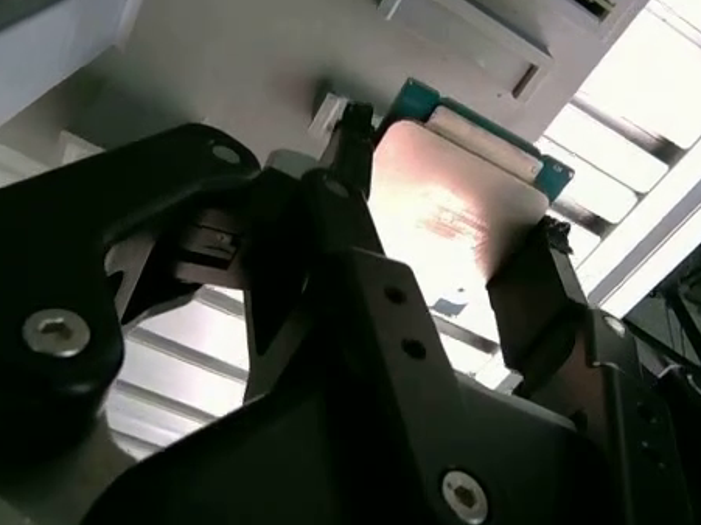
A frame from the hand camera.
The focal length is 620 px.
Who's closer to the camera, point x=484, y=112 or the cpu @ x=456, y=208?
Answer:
cpu @ x=456, y=208
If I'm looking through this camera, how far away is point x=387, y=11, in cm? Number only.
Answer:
18.6
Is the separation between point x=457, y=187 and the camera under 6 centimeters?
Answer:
No.
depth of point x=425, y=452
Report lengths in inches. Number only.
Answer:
2.5
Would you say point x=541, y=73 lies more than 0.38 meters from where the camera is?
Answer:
No.
